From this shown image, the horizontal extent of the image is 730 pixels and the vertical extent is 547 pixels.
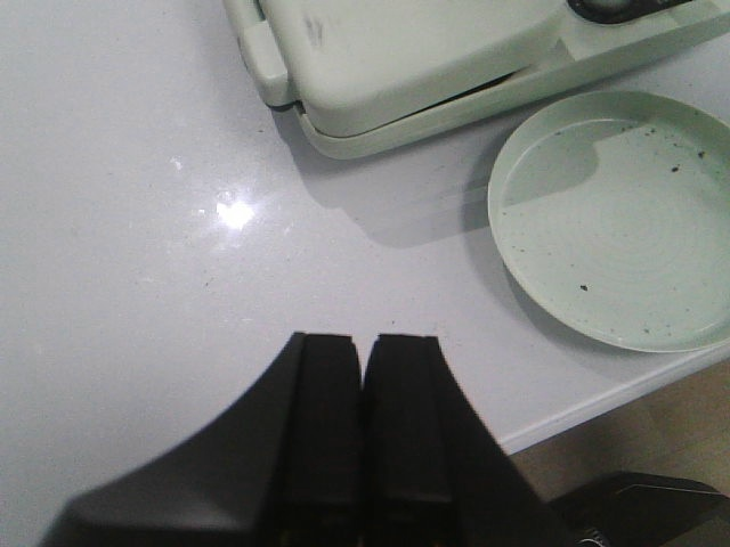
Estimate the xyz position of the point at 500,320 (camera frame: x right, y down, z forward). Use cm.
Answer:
(8.5, 4.6, 35.5)

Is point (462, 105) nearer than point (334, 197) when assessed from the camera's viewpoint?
Yes

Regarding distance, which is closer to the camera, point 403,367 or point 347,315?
point 403,367

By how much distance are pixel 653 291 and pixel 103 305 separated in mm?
353

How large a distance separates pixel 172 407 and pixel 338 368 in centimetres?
27.8

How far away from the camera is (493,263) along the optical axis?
0.370 m

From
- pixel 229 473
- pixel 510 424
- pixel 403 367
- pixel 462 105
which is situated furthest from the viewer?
pixel 462 105

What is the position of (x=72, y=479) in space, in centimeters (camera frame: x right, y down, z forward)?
(-17.2, 13.5, 33.0)

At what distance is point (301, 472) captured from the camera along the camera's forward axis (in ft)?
0.243

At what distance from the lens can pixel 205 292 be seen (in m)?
0.372

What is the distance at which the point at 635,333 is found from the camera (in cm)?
34.1

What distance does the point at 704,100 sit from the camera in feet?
1.346

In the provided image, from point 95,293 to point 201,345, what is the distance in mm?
84

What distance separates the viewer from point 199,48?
1.504 feet

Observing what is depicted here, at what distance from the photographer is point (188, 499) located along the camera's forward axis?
0.063m

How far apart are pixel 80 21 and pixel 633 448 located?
1.142 metres

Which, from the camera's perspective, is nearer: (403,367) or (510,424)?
(403,367)

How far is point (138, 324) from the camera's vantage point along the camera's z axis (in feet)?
1.199

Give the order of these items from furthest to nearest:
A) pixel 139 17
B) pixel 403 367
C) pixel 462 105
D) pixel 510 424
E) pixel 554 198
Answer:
1. pixel 139 17
2. pixel 554 198
3. pixel 462 105
4. pixel 510 424
5. pixel 403 367

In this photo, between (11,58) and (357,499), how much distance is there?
1.721 feet

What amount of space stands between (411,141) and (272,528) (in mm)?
330

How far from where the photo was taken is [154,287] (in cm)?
37.5

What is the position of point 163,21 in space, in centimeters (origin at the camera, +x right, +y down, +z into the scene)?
(-17.0, -19.1, 47.3)
